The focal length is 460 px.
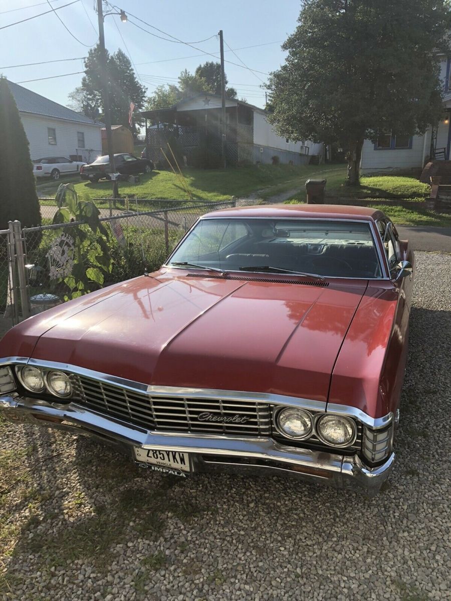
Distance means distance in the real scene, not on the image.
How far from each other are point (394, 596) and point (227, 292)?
1916 millimetres

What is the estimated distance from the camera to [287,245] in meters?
3.74

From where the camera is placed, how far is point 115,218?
21.1ft

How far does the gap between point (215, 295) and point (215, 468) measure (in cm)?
118

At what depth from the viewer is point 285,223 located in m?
3.91

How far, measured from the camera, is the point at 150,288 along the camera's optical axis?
339 cm

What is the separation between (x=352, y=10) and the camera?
635 inches

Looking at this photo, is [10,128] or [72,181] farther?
[72,181]

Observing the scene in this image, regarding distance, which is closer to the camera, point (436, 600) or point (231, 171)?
point (436, 600)

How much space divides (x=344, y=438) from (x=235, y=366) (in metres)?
0.59

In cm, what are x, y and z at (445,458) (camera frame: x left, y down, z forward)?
(-141, 102, 295)

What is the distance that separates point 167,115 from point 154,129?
8.51ft

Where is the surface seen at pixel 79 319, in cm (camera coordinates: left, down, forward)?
(90, 12, 284)

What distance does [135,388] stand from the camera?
2.26m

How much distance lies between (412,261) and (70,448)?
13.9 feet

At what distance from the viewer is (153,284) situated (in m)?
3.52

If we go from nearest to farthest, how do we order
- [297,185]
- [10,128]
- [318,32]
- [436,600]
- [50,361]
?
[436,600], [50,361], [10,128], [318,32], [297,185]

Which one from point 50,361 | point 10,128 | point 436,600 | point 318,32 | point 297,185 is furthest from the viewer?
point 297,185

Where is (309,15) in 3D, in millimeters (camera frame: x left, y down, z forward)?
(-3077, -10399, 16719)

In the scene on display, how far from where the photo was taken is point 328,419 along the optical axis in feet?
6.86

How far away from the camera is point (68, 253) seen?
553 centimetres

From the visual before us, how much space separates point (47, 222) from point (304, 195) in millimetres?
10902

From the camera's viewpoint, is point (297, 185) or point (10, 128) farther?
point (297, 185)
